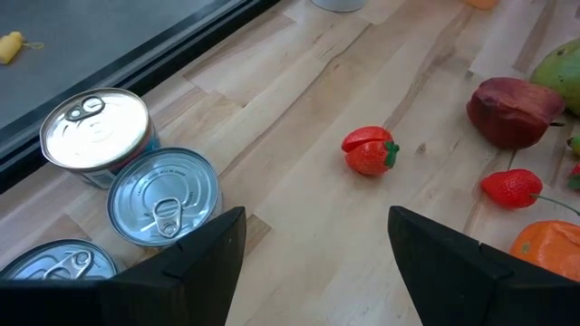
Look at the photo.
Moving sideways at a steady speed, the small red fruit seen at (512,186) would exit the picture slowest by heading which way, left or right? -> Left
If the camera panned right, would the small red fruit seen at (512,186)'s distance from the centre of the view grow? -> No
